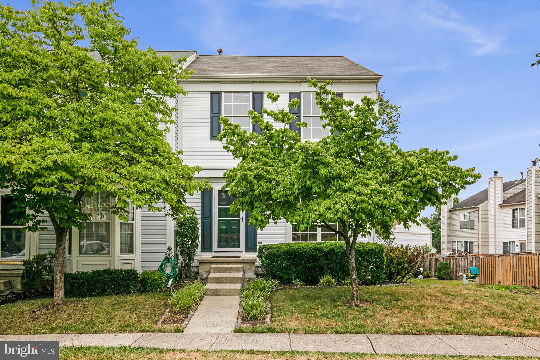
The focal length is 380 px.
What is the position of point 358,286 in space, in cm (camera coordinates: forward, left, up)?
(843, -198, -238)

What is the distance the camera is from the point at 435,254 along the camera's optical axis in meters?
21.0

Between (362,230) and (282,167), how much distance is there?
8.25 ft

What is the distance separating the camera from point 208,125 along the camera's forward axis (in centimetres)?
1242

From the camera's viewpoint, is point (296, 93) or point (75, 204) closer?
point (75, 204)

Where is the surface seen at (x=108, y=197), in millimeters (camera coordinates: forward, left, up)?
(8367, 3594, -381)

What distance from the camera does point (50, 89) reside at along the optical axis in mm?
8062

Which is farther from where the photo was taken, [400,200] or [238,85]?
[238,85]

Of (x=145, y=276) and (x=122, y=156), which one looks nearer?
(x=122, y=156)

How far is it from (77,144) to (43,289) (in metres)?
5.17

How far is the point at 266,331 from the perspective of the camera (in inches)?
257

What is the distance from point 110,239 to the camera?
400 inches

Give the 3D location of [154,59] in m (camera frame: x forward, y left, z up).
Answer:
(8.46, 2.59, 2.71)

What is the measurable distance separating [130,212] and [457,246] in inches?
1268

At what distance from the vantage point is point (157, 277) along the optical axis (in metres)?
9.98

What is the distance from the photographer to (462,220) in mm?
33781

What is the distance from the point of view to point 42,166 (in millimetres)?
6438

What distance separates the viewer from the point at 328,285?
10.4 metres

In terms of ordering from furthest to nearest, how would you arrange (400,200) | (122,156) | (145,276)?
(145,276), (122,156), (400,200)

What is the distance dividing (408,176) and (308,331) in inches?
139

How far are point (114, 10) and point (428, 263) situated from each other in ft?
59.4

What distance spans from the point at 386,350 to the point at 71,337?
16.6ft

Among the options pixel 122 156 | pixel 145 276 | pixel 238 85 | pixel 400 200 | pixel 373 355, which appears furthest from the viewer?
pixel 238 85
